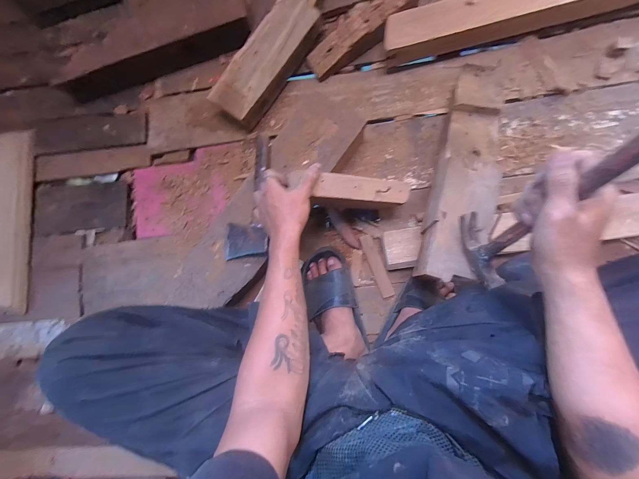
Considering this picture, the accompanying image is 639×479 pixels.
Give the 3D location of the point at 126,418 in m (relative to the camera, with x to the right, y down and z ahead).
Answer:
(-0.223, 0.207, 0.324)

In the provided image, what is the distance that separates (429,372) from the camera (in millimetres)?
336

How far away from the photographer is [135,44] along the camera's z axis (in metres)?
0.675

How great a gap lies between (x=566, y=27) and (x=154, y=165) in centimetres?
103.3

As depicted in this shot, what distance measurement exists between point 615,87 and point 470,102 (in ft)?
1.037

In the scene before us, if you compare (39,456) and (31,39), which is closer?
(39,456)

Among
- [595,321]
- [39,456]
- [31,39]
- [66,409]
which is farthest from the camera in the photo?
[31,39]

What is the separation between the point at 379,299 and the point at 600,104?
645 millimetres

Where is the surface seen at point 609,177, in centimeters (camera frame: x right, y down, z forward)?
(25.7, -5.5, 24.8)

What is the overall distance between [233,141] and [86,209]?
44.0 centimetres

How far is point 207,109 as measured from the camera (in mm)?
712

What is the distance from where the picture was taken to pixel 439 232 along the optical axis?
496 mm

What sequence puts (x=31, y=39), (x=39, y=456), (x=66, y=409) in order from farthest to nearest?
(x=31, y=39) > (x=39, y=456) > (x=66, y=409)

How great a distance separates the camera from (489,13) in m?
0.597

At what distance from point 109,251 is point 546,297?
0.900 meters

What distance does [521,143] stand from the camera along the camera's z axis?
641mm

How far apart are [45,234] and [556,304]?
1.062m

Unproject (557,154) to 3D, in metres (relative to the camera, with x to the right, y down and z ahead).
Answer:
(0.233, -0.084, 0.274)

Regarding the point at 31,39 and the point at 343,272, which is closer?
the point at 343,272

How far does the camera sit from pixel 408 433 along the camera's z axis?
1.047 feet

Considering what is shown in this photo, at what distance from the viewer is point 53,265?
71.9 centimetres

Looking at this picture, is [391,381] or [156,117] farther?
[156,117]

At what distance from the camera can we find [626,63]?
2.045 ft
